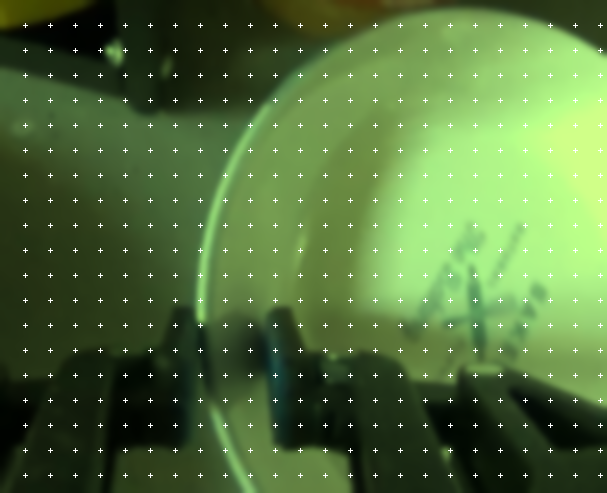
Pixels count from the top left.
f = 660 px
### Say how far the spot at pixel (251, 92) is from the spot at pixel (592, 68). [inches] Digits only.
4.3

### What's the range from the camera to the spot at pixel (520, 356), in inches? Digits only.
7.7

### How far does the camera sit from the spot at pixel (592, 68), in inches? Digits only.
7.4

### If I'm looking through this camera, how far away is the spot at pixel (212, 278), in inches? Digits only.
5.9

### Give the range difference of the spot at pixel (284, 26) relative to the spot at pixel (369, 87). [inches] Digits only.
1.1

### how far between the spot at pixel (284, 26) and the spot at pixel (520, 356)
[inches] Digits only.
5.1

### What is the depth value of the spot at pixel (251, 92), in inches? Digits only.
7.9

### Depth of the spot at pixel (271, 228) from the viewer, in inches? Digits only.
6.6

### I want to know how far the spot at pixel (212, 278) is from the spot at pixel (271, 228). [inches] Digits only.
1.0

